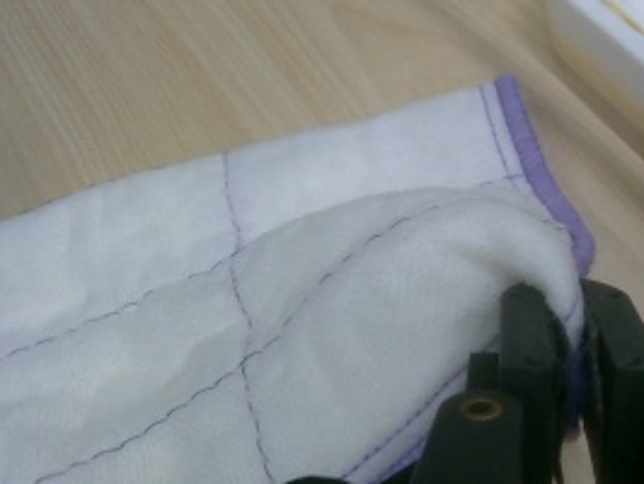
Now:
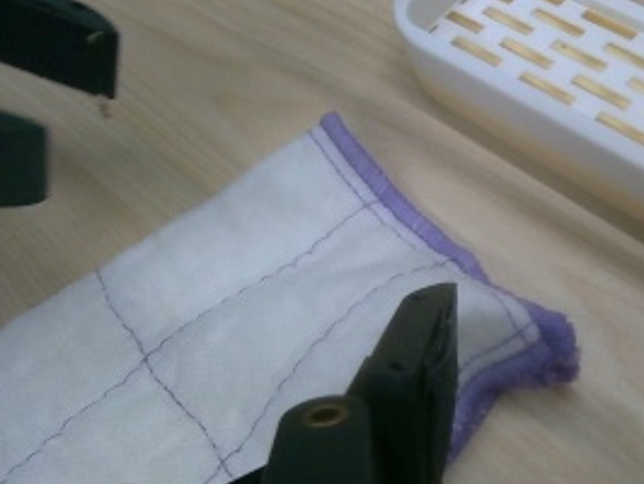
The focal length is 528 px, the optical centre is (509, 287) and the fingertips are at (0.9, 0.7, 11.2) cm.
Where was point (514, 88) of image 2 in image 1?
out of view
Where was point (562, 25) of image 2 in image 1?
out of view
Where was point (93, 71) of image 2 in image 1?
out of view
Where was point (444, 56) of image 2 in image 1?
[592, 15]
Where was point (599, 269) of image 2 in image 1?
out of view
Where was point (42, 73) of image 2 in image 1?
out of view
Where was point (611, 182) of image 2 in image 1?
out of view
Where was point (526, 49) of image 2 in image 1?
out of view
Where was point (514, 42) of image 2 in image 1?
out of view
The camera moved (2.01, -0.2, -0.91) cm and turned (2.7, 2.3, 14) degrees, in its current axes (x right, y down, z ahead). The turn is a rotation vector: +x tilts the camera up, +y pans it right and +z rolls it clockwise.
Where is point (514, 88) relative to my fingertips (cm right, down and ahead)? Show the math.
In image 1: out of view, so can't triangulate
Estimated depth ≈ 16.3 cm
Right of the camera = (x − centre x) × depth / focal length = (514 − 509) × 16.3 / 528 = 0.2 cm
Down from the camera = (y − centre y) × depth / focal length = (88 − 287) × 16.3 / 528 = -6.1 cm
From the fingertips = (right, down, depth) − fingertips = (0.2, -6.1, 16.3) − (0.9, 0.7, 11.2) = (-0.7, -6.8, 5.1) cm
Would the fingertips close on that exact spot? no
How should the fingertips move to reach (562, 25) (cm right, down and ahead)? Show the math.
In image 1: out of view, so can't triangulate
Estimated depth ≈ 18.9 cm
Right of the camera = (x − centre x) × depth / focal length = (562 − 509) × 18.9 / 528 = 1.9 cm
Down from the camera = (y − centre y) × depth / focal length = (25 − 287) × 18.9 / 528 = -9.4 cm
From the fingertips = (right, down, depth) − fingertips = (1.9, -9.4, 18.9) − (0.9, 0.7, 11.2) = (1.0, -10.1, 7.7) cm
Would the fingertips close on that exact spot? no
